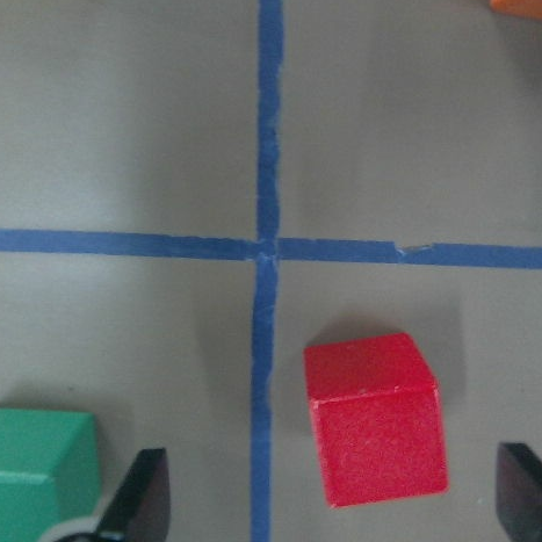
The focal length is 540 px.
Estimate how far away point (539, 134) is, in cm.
22.4
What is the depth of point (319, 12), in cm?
21.2
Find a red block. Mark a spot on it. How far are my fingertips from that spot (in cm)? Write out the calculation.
Where the fingertips would meet: at (327, 458), depth ≈ 16.0 cm
Red block: at (371, 388), depth ≈ 20.7 cm
Ahead = object depth - fingertip depth = 20.7 - 16.0 = 4.7 cm
Right of the fingertips ≈ 2.1 cm
Down from the fingertips ≈ -1.0 cm
Straight-line distance = sqrt(ahead^2 + right^2 + down^2) = sqrt(4.7^2 + 2.1^2 + (-1.0)^2) = 5.2 cm
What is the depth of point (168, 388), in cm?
25.8
